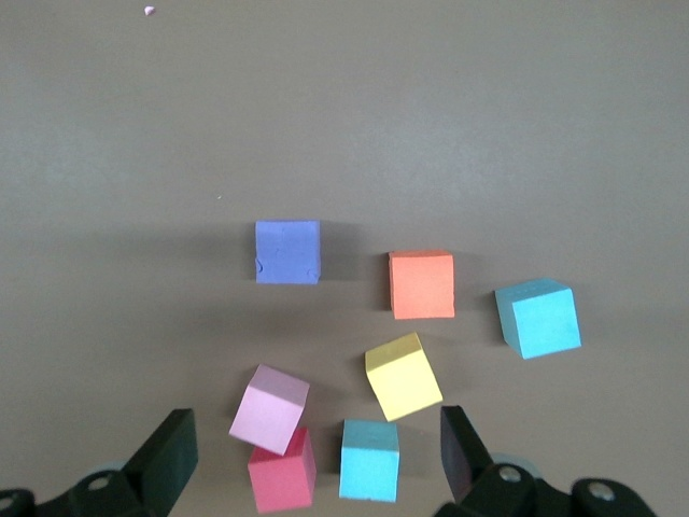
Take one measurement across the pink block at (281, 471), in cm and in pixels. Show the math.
Physical size ≈ 7.2 cm
Edges: (251, 477), (314, 465)
Size in pixels = √((314 − 251)² + (477 − 465)²) = 64 px
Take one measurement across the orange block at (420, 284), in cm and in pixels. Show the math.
Physical size ≈ 6.0 cm
Edges: (391, 285), (453, 283)
Size in pixels = √((453 − 391)² + (285 − 283)²) = 62 px
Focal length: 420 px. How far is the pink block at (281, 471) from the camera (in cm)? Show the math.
Distance from the camera = focal length × physical size ÷ size in pixels = 420 × 7.2 ÷ 64 = 47.2 cm
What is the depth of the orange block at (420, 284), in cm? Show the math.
Distance from the camera = focal length × physical size ÷ size in pixels = 420 × 6.0 ÷ 62 = 40.6 cm
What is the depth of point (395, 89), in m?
0.432
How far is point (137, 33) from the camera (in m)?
0.431
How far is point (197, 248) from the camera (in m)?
0.465
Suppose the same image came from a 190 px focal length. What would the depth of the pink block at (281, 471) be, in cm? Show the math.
Distance from the camera = focal length × physical size ÷ size in pixels = 190 × 7.2 ÷ 64 = 21.4 cm
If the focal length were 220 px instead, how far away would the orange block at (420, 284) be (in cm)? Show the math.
Distance from the camera = focal length × physical size ÷ size in pixels = 220 × 6.0 ÷ 62 = 21.3 cm
